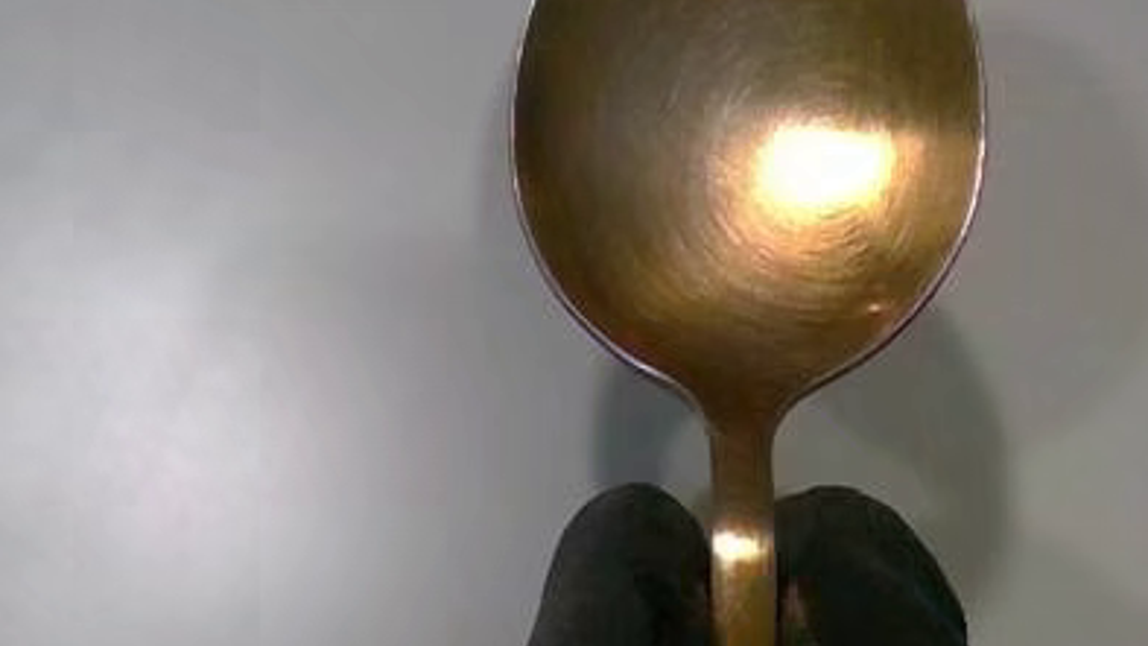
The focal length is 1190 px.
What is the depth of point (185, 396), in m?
0.139
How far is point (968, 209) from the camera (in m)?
0.111
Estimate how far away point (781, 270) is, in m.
0.109
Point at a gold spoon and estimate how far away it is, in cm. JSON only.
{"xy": [746, 124], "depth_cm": 11.0}
